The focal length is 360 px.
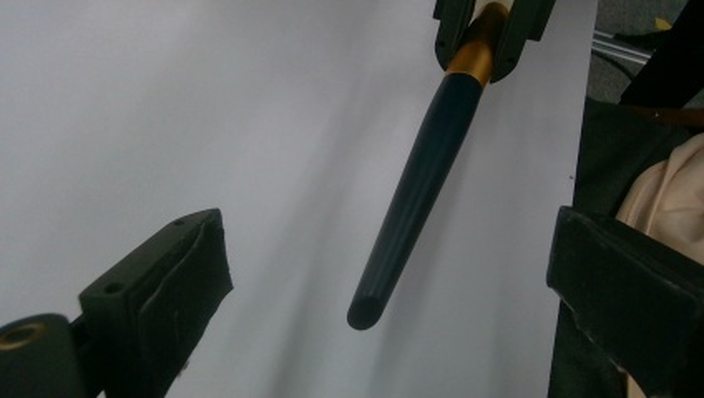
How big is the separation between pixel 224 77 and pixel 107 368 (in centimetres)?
18.7

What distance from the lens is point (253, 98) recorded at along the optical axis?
0.21m

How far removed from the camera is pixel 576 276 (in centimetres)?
8.5

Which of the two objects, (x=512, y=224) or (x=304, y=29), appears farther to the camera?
(x=304, y=29)

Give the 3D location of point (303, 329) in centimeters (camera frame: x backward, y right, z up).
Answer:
(-16.8, -2.3, -6.0)

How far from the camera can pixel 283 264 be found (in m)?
0.18

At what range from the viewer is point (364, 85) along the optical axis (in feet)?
0.72

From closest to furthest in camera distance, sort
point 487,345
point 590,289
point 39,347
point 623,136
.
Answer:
1. point 39,347
2. point 590,289
3. point 487,345
4. point 623,136

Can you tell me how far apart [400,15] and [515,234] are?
162 mm

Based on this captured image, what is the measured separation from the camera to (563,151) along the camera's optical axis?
0.21 m

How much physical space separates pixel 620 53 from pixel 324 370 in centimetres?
124.6

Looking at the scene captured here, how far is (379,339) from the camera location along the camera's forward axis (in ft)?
0.55

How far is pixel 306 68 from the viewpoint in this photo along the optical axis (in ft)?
0.72

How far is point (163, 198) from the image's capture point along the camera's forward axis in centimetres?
18.4

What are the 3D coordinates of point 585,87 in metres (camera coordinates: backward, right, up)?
(-0.234, 0.152, 0.074)

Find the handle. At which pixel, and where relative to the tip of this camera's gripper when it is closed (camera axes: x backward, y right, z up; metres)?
(424, 181), offset (-0.008, 0.015, 0.014)

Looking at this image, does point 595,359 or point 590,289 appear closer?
point 590,289

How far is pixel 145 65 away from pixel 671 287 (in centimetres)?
25.1
